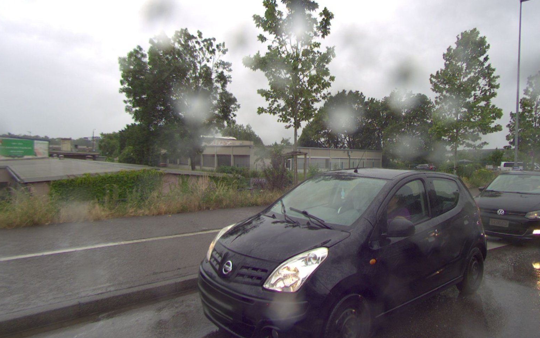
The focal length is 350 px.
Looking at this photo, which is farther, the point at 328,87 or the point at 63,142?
the point at 63,142

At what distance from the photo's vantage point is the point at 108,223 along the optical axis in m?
7.00

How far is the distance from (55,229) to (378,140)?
68248 millimetres

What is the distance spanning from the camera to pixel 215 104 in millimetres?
36468

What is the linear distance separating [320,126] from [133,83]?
49880 mm

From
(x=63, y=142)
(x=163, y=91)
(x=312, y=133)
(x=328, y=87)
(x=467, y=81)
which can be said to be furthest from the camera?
(x=312, y=133)

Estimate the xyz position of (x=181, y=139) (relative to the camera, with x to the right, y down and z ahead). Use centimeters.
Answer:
(-844, -277, 3382)

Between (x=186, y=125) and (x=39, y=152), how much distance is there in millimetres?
27829

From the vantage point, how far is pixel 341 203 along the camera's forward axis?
451cm

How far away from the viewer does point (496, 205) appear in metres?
6.70

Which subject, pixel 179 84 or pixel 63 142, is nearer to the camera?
pixel 179 84

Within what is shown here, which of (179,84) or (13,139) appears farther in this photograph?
(13,139)

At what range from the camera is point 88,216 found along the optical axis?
7.34 metres

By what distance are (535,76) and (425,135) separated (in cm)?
3375

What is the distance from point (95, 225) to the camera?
6.81 m

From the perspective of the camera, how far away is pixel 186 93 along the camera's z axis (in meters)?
34.7

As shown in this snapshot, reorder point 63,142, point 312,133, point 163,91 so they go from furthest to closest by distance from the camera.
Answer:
point 312,133 → point 63,142 → point 163,91

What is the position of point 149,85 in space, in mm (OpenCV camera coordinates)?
(-10139, -6783, 29845)

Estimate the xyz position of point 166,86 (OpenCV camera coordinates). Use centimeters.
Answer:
(-920, -701, 3137)

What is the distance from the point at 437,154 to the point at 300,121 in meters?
58.3

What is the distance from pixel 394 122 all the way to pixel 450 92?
4351 centimetres

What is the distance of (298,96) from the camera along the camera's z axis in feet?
40.8

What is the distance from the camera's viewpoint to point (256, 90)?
13.6 m
